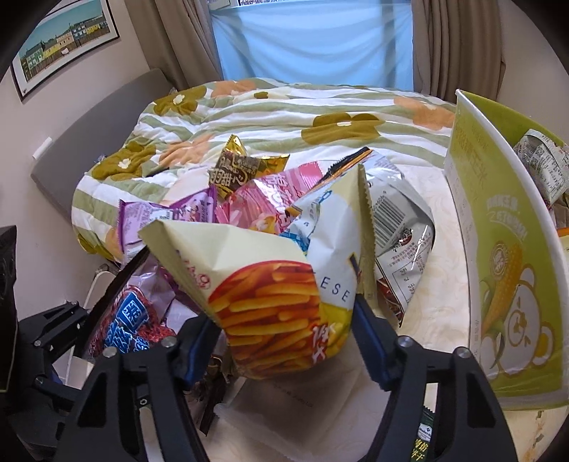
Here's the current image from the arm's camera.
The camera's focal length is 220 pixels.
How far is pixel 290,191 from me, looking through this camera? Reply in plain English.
Pixel 290,191 lies at roughly 169 millimeters from the camera.
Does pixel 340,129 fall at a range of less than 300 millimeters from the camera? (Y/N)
N.
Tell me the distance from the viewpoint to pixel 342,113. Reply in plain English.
The estimated depth of pixel 342,113 from the camera is 672 millimeters.
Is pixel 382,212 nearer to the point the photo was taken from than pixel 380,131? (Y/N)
Y.
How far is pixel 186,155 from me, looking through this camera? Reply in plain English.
From the viewpoint of this photo, pixel 186,155 is 752 millimeters away.
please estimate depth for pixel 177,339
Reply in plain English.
From the look of it, pixel 177,339 is 75 millimeters from the camera.
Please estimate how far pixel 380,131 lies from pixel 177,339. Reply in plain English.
The distance from pixel 380,131 to pixel 177,339 is 747 millimeters.
